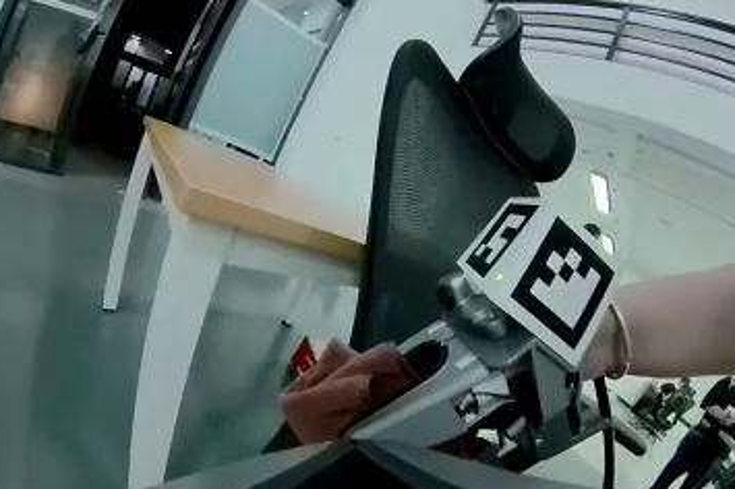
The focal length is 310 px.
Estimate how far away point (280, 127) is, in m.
2.696
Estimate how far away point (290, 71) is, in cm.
245.6
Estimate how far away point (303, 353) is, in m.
1.289
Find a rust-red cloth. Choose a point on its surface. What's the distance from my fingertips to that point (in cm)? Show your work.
Where the fingertips would meet: pixel (377, 435), depth ~ 11.0 cm
Rust-red cloth: pixel (350, 382), depth ~ 17.9 cm
Ahead = object depth - fingertip depth = 17.9 - 11.0 = 6.9 cm
Right of the fingertips ~ -1.1 cm
Down from the fingertips ~ 0.0 cm
Distance = sqrt(ahead**2 + right**2 + down**2) = sqrt(6.9**2 + (-1.1)**2 + 0.0**2) = 7.0 cm
